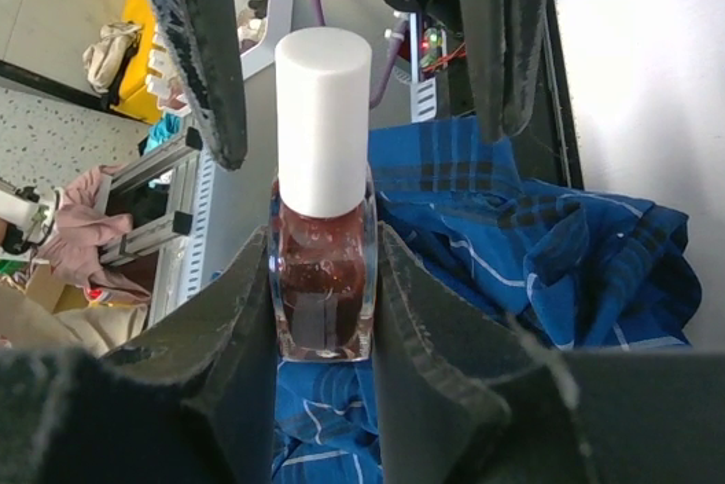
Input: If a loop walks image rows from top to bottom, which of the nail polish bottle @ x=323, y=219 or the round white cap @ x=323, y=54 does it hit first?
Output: the round white cap
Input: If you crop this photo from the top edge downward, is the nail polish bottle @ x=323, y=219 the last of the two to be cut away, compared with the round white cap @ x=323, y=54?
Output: yes
